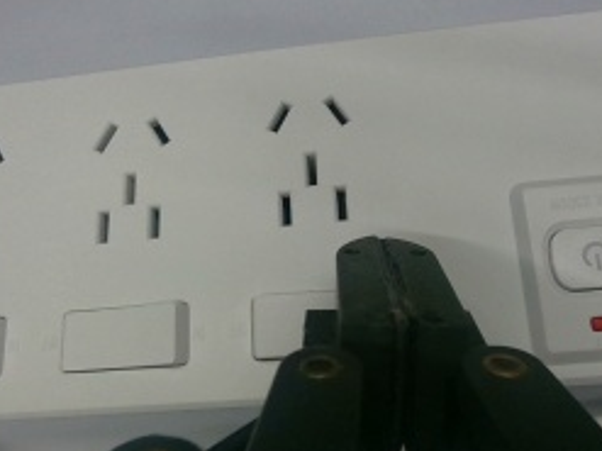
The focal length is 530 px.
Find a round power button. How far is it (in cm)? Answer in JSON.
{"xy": [593, 257], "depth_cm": 10.8}
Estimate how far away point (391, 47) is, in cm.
12.8
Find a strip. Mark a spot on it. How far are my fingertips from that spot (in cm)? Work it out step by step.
Where the fingertips would meet: at (375, 283), depth ≈ 11.2 cm
Strip: at (220, 191), depth ≈ 12.4 cm
Ahead = object depth - fingertip depth = 12.4 - 11.2 = 1.2 cm
Right of the fingertips ≈ -3.5 cm
Down from the fingertips ≈ -2.1 cm
Straight-line distance = sqrt(ahead^2 + right^2 + down^2) = sqrt(1.2^2 + (-3.5)^2 + (-2.1)^2) = 4.3 cm
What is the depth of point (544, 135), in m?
0.118
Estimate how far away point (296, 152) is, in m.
0.124
